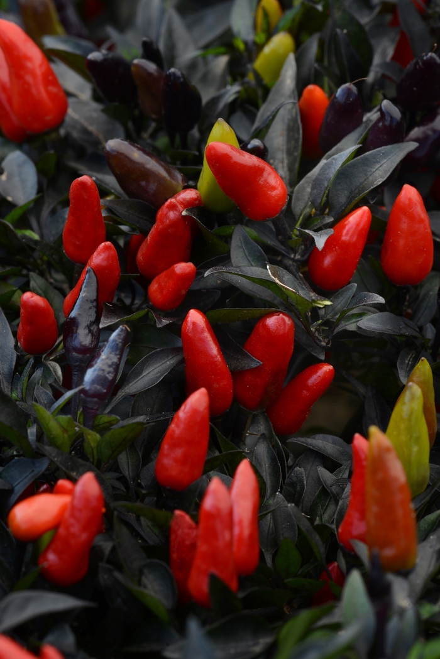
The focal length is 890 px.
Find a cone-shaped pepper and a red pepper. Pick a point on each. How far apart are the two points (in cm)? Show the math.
Cone-shaped pepper: at (389, 506), depth ≈ 24.6 cm
Red pepper: at (213, 543), depth ≈ 24.8 cm
Gap in the image plane ≈ 5.0 cm
Depth gap = 24.8 − 24.6 = 0.2 cm
Distance = √(gap in the image plane² + depth gap²) = √(5.0² + 0.2²) = 5.0 cm
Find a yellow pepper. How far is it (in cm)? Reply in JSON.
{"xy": [208, 176], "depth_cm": 32.6}
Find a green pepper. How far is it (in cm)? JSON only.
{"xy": [411, 436], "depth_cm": 27.4}
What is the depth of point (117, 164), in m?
0.336
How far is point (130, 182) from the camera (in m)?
0.341
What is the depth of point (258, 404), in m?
0.326
